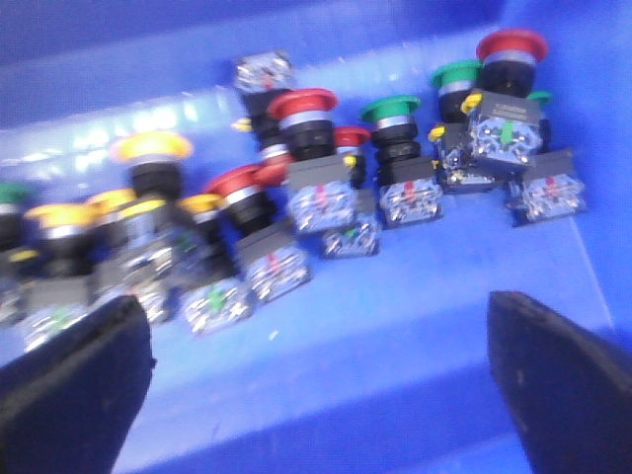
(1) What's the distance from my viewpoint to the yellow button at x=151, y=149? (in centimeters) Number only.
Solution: 25.5
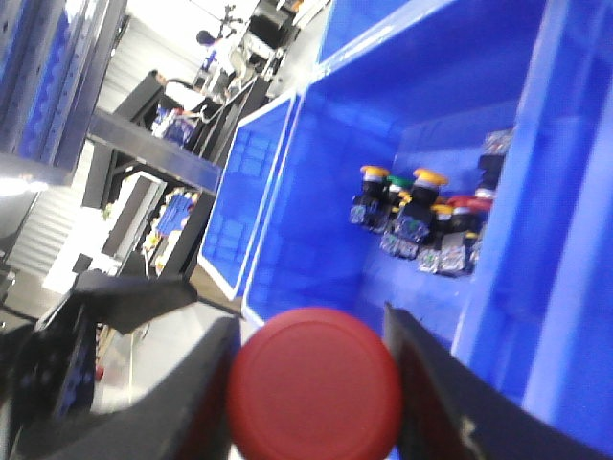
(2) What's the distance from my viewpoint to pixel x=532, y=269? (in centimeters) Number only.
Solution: 24.3
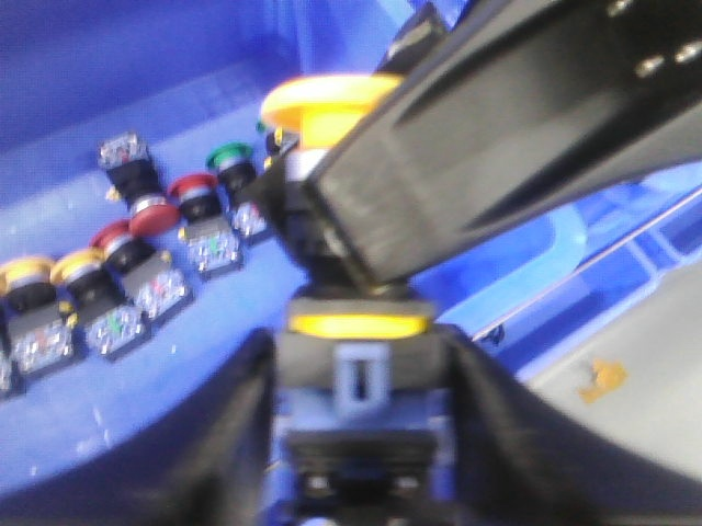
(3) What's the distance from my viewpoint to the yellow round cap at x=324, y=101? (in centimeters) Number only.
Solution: 9.8
